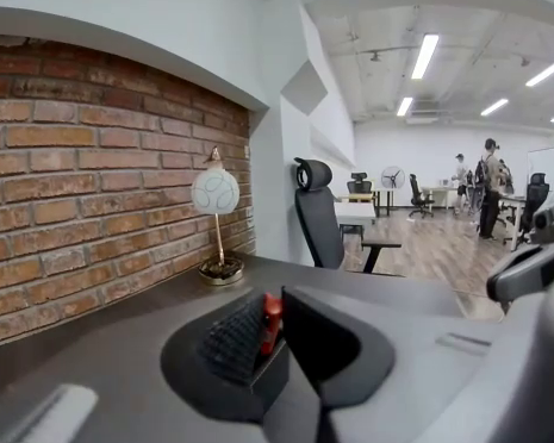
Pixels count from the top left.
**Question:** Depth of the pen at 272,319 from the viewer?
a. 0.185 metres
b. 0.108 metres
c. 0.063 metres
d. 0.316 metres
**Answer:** b.

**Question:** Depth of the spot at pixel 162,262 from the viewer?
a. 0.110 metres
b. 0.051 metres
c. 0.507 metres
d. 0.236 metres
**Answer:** c.

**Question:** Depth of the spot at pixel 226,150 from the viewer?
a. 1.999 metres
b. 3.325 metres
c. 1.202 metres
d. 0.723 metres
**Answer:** d.

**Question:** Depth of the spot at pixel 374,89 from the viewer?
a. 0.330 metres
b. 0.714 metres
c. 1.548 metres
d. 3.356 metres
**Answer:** d.

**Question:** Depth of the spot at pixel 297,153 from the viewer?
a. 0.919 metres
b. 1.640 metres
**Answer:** a.

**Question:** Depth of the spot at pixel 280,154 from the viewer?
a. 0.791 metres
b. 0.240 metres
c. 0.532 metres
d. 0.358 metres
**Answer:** a.

